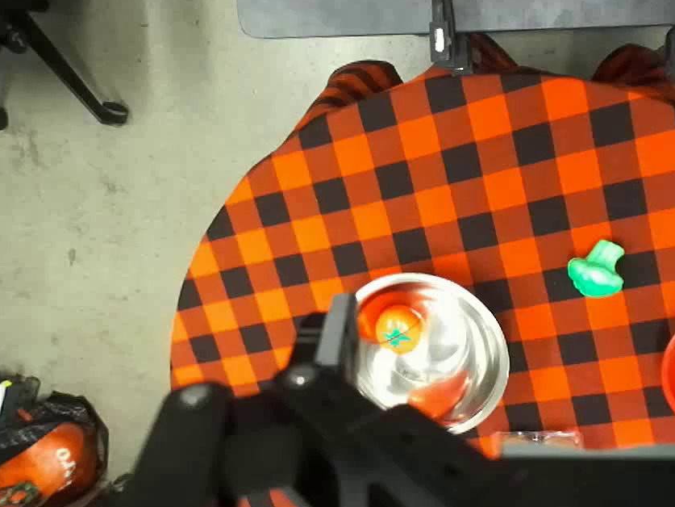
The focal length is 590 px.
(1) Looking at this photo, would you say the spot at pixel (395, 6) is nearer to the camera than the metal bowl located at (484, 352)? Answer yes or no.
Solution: yes
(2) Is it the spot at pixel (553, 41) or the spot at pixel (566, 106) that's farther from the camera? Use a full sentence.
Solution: Of the two, the spot at pixel (553, 41) and the spot at pixel (566, 106), the farther is the spot at pixel (553, 41).
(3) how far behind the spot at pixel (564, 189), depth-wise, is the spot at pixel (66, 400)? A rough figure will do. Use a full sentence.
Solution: The spot at pixel (66, 400) is farther from the camera than the spot at pixel (564, 189) by 1301 millimetres.
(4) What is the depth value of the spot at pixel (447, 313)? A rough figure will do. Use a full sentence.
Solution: The scene depth at the spot at pixel (447, 313) is 715 millimetres.
